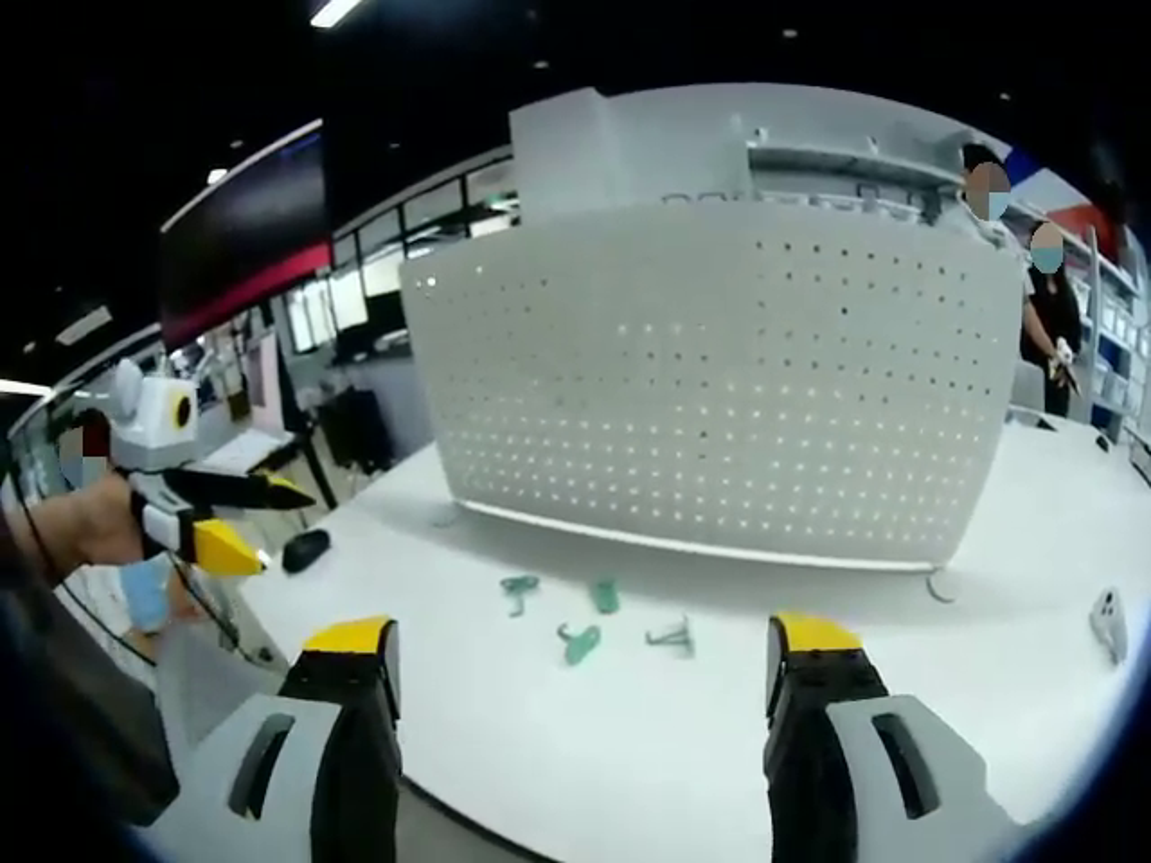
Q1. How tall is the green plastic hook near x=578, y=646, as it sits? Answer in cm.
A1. 1.7 centimetres

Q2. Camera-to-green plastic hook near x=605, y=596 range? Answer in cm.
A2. 37.8 centimetres

